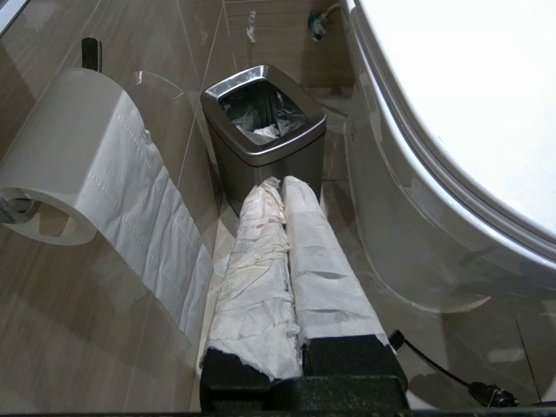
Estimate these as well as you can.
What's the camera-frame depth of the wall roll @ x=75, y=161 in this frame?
0.211 meters

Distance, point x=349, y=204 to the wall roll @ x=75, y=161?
0.789 meters

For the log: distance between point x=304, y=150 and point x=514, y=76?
0.332 meters

